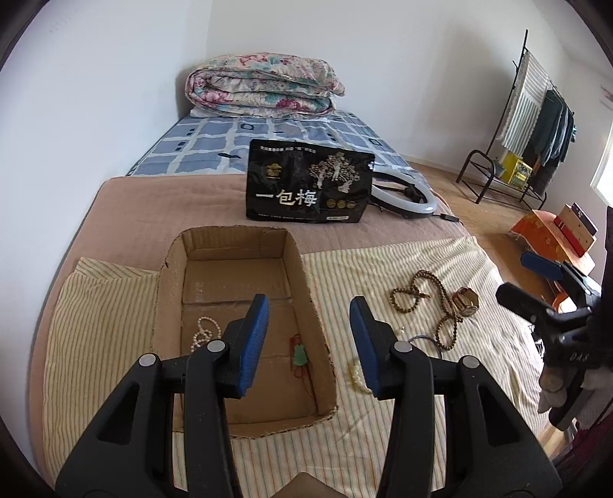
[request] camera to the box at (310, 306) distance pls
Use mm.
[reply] 263 mm.
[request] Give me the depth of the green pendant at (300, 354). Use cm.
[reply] 26.4 cm.
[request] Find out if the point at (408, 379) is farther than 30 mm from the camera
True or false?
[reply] True.
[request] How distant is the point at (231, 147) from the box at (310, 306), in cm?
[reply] 61.5 cm.
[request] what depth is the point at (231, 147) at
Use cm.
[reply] 68.4 cm.
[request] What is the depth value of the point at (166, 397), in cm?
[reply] 5.9 cm.
